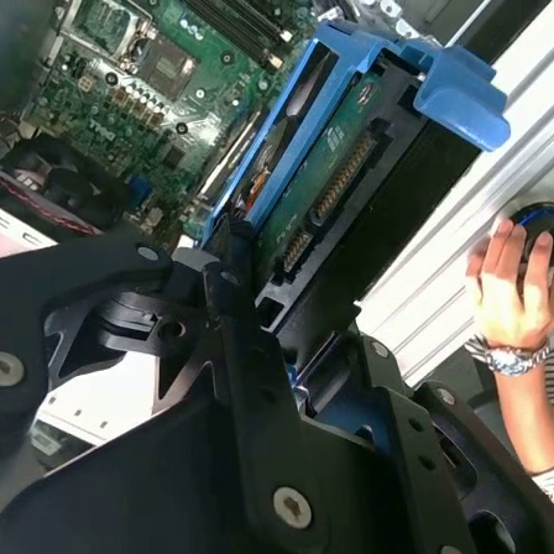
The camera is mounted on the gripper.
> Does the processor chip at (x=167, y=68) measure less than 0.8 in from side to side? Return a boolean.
False
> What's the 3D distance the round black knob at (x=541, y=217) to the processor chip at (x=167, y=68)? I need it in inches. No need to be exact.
15 in.
